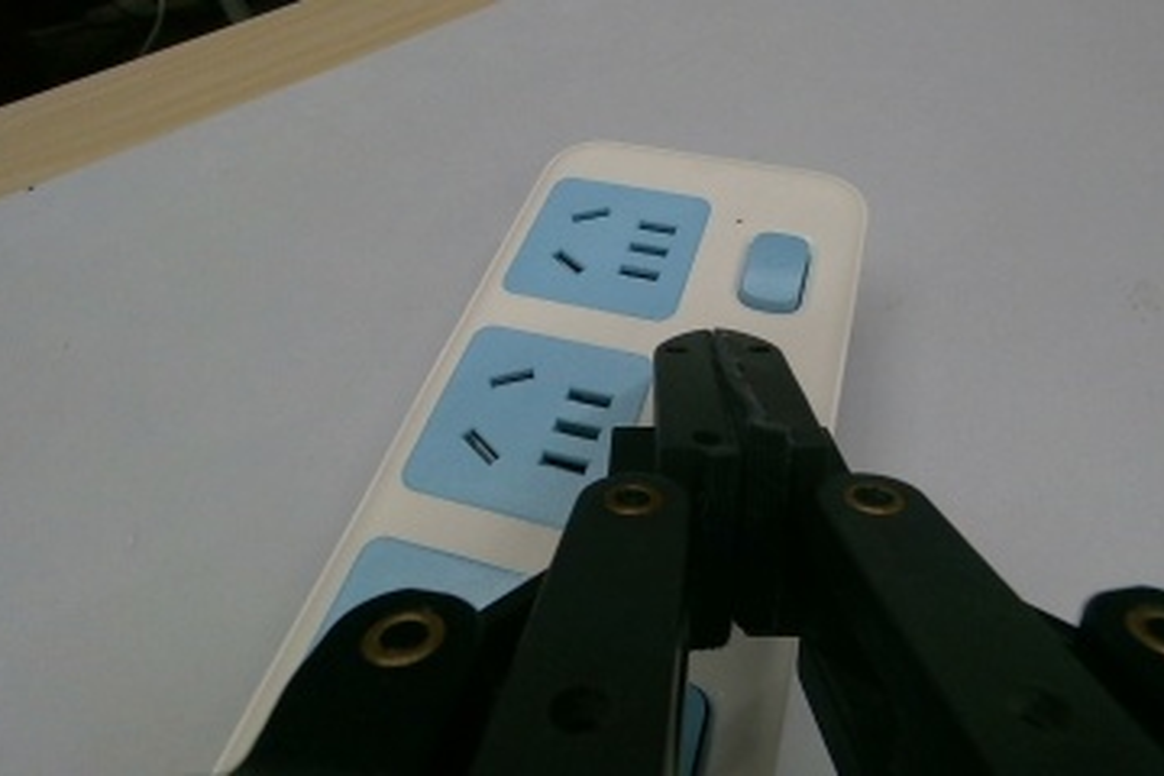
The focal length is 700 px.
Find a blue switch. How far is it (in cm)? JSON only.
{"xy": [774, 273], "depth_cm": 13.0}
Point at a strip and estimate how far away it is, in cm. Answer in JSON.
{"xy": [593, 341], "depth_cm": 12.5}
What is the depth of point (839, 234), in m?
0.138
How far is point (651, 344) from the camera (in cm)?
12.5
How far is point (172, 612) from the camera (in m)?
0.131
